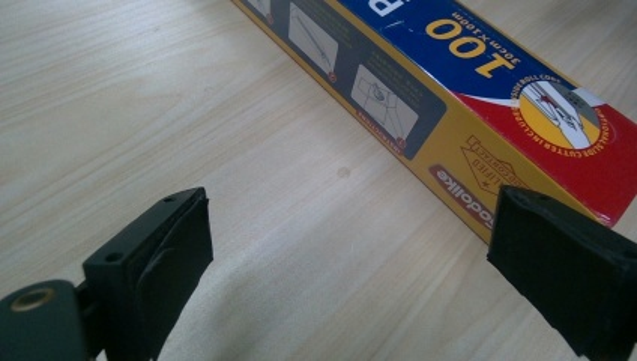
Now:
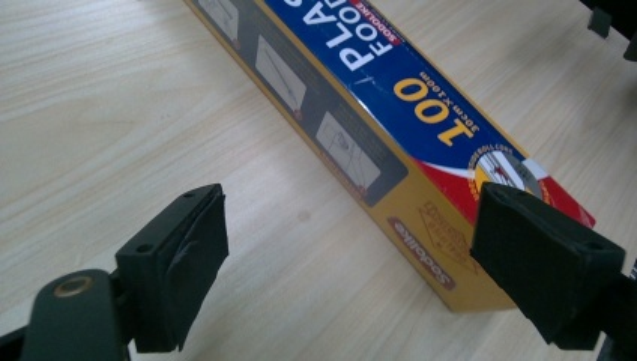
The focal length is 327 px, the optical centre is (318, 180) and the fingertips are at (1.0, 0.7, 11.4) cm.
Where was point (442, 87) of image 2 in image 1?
[476, 25]
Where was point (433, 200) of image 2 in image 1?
[476, 133]
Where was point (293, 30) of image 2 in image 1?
out of view
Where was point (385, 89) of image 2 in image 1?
[416, 30]
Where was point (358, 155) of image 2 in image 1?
[394, 104]
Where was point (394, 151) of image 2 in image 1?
[430, 87]
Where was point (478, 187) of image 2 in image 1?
[523, 115]
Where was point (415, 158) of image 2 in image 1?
[452, 91]
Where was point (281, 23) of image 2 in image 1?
out of view
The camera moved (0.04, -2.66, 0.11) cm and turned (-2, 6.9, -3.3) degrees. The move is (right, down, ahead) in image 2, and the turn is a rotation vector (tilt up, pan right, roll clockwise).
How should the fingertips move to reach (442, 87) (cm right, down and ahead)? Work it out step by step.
Same point in image 1: (476, 25)
Lens distortion: small
With the camera's turn undone = (476, 25) rotated by (2, -6.9, 3.3) degrees = (441, 27)
Parallax in y = 27 - 87 = -60 px
Pixels from centre = 27 - 180 = -153 px
Depth = (focal length * move down - pixels from centre * move ahead) / parallax = (327 * (-2.66) - (-153) * 0.11) / (-60) = (-869.82 - (-16.83)) / (-60) = -852.99 / (-60) = 14.2 cm
Right of the camera = (x - centre x) * depth / focal length = (442 - 318) * 14.2 / 327 = 5.4 cm
Down from the camera = (y - centre y) * depth / focal length = (87 - 180) * 14.2 / 327 = -4.0 cm
Offset = (right, down, depth) - fingertips = (5.4, -4.0, 14.2) - (1.0, 0.7, 11.4) = (4.4, -4.7, 2.8) cm
If I closed now, would that point be between the fingertips? no
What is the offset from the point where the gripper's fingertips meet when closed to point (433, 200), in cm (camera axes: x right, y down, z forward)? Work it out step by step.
Same point in image 1: (476, 133)
Lens distortion: small
With the camera's turn undone = (476, 133) rotated by (2, -6.9, 3.3) degrees = (433, 132)
Parallax in y = 132 - 200 = -68 px
Pixels from centre = 132 - 180 = -48 px
Depth = (focal length * move down - pixels from centre * move ahead) / parallax = (327 * (-2.66) - (-48) * 0.11) / (-68) = (-869.82 - (-5.28)) / (-68) = -864.54 / (-68) = 12.7 cm
Right of the camera = (x - centre x) * depth / focal length = (433 - 318) * 12.7 / 327 = 4.5 cm
Down from the camera = (y - centre y) * depth / focal length = (200 - 180) * 12.7 / 327 = 0.8 cm
Offset = (right, down, depth) - fingertips = (4.5, 0.8, 12.7) - (1.0, 0.7, 11.4) = (3.5, 0.1, 1.3) cm
If I closed now, would that point be between the fingertips? maybe
